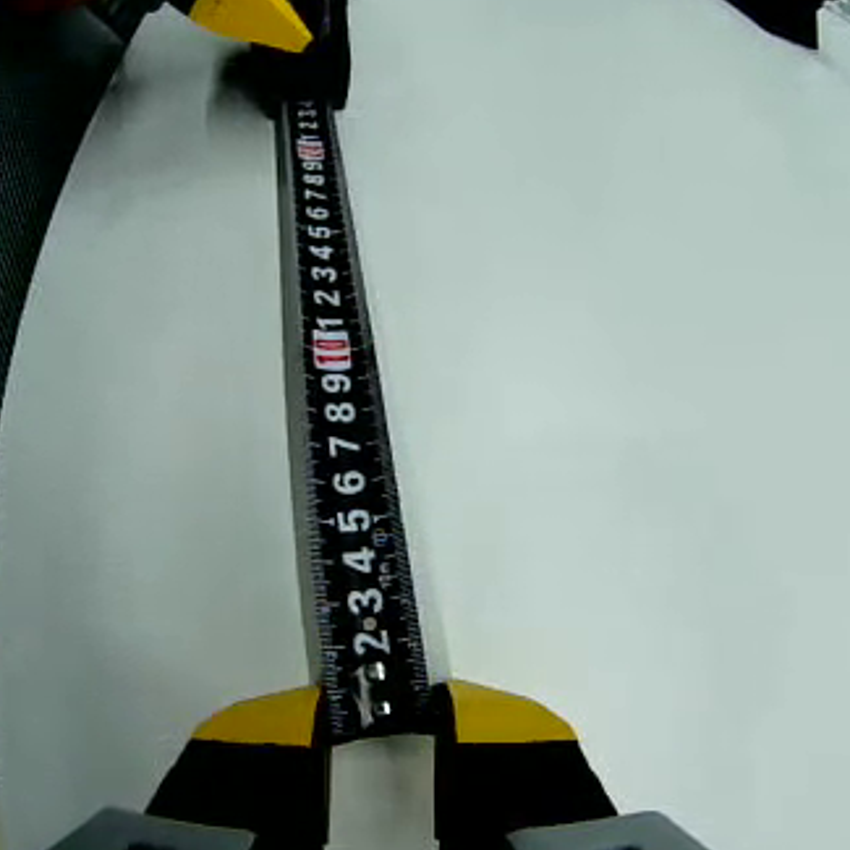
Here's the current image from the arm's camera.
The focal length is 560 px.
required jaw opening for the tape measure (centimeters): 2.4
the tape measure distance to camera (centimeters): 12.5
